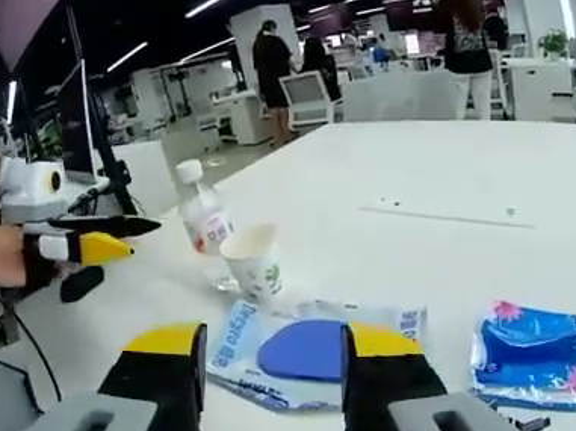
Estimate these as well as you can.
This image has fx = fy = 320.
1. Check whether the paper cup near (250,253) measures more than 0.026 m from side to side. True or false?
true
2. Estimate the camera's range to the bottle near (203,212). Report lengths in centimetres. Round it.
38 cm
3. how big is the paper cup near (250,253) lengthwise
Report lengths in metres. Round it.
0.09 m
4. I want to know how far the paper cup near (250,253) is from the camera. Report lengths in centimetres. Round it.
37 cm
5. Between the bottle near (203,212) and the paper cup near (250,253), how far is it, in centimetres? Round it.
8 cm
